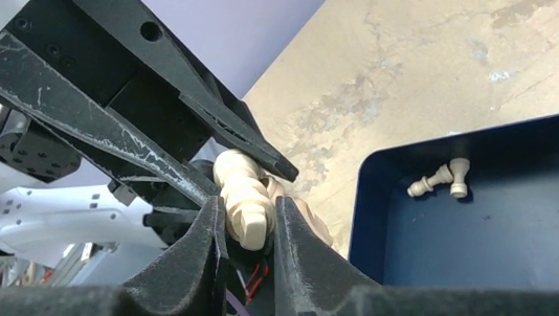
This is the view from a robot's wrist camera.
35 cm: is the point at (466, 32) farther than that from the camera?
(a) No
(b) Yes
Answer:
b
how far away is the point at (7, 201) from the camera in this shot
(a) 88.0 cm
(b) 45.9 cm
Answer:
b
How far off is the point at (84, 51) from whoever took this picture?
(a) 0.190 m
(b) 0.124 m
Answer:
a
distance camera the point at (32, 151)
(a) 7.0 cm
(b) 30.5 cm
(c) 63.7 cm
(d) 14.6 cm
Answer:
b
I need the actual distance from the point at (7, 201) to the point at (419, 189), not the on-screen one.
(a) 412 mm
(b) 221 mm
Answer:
a
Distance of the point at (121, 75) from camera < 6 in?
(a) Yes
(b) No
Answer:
b
